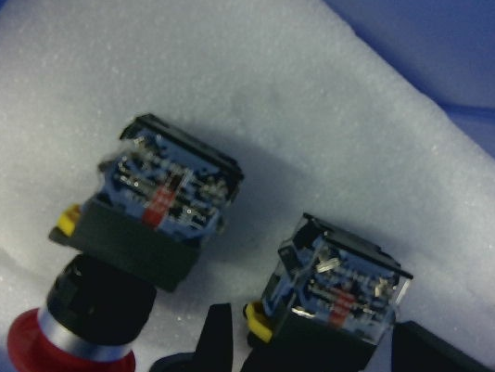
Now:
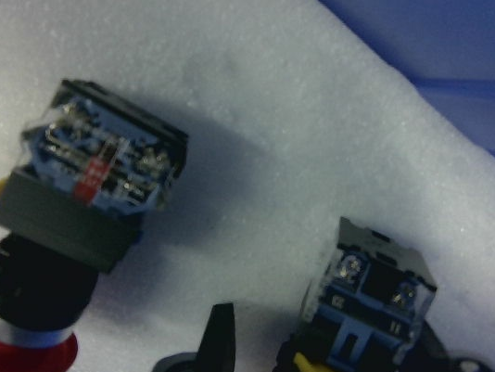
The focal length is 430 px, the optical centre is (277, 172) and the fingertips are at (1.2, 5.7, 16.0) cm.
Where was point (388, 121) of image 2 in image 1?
[421, 145]
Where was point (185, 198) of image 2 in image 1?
[233, 219]
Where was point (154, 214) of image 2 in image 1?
[213, 237]
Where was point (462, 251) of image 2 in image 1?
[490, 267]
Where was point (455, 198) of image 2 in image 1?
[484, 217]
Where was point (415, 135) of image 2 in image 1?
[446, 158]
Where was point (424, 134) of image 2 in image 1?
[454, 157]
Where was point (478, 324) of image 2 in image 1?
out of view
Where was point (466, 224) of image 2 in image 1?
[494, 241]
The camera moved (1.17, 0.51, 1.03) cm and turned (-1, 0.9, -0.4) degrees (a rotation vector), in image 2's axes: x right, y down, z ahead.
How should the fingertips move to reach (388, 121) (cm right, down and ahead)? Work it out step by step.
Same point in image 1: (421, 145)
Lens distortion: small
Without the rotation = (421, 145) rotated by (1, -0.9, 0.4) degrees = (414, 139)
Shift in x = 414 − 388 = 26 px
Pixels from centre = 414 − 277 = 137 px
Depth = (focal length × move right − pixels from centre × move ahead) ÷ shift = (430 × 1.17 − 137 × 1.03) ÷ 26 = (503.1 − 141.11) ÷ 26 = 361.99 ÷ 26 = 13.9 cm
Right of the camera = (x − centre x) × depth ÷ focal length = (388 − 277) × 13.9 ÷ 430 = 3.6 cm
Down from the camera = (y − centre y) × depth ÷ focal length = (121 − 172) × 13.9 ÷ 430 = -1.6 cm
Offset = (right, down, depth) − fingertips = (3.6, -1.6, 13.9) − (1.2, 5.7, 16.0) = (2.4, -7.3, -2.1) cm
Between the fingers? no
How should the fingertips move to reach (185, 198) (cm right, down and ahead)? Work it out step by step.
Same point in image 1: (233, 219)
Lens distortion: small
Without the rotation = (233, 219) rotated by (1, -0.9, 0.4) degrees = (226, 211)
Shift in x = 226 − 185 = 41 px
Pixels from centre = 226 − 277 = -51 px
Depth = (focal length × move right − pixels from centre × move ahead) ÷ shift = (430 × 1.17 − (-51) × 1.03) ÷ 41 = (503.1 − (-52.53)) ÷ 41 = 555.63 ÷ 41 = 13.6 cm
Right of the camera = (x − centre x) × depth ÷ focal length = (185 − 277) × 13.6 ÷ 430 = -2.9 cm
Down from the camera = (y − centre y) × depth ÷ focal length = (198 − 172) × 13.6 ÷ 430 = 0.8 cm
Offset = (right, down, depth) − fingertips = (-2.9, 0.8, 13.6) − (1.2, 5.7, 16.0) = (-4.1, -4.9, -2.4) cm
Between the fingers? no
